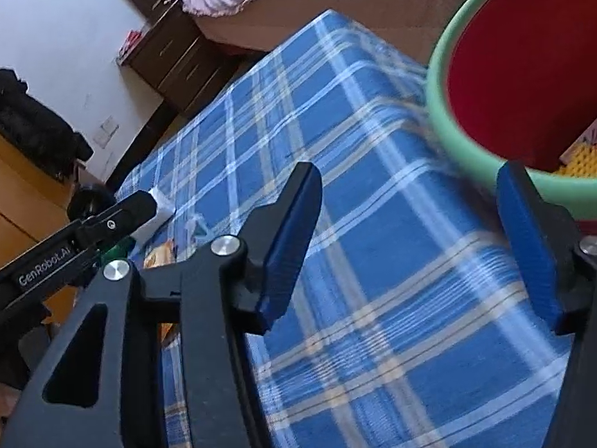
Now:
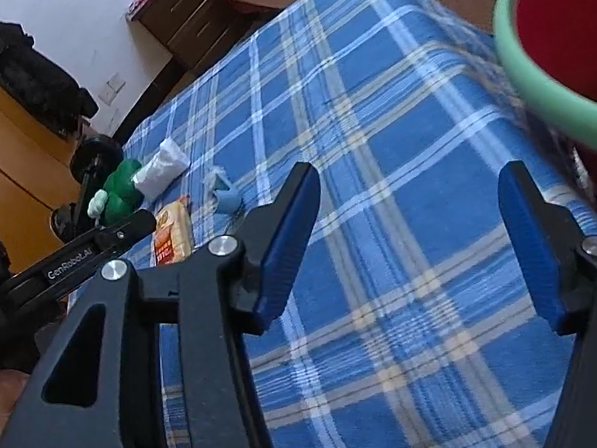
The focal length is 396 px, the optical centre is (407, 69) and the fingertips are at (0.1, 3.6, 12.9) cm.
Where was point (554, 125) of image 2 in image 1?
[478, 181]
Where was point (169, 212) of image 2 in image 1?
[157, 255]
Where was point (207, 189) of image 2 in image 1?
[189, 234]
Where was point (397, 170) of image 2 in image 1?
[342, 219]
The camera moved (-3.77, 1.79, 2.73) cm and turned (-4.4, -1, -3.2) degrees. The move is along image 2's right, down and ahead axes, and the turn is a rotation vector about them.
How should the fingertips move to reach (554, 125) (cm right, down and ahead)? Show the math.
In image 1: (478, 181)
Lens distortion: too large to triangulate
Depth by eye ~ 18.3 cm
Right of the camera ~ 7.2 cm
Down from the camera ~ 2.7 cm
From the fingertips = (right, down, depth) - fingertips = (7.2, 2.7, 18.3) - (0.1, 3.6, 12.9) = (7.1, -0.9, 5.4) cm
Between the fingers? no
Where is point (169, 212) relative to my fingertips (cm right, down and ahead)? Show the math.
In image 1: (157, 255)
Lens distortion: too large to triangulate
Depth by eye ~ 27.9 cm
Right of the camera ~ -20.4 cm
Down from the camera ~ 12.3 cm
From the fingertips = (right, down, depth) - fingertips = (-20.4, 12.3, 27.9) - (0.1, 3.6, 12.9) = (-20.5, 8.7, 15.0) cm
Between the fingers? no
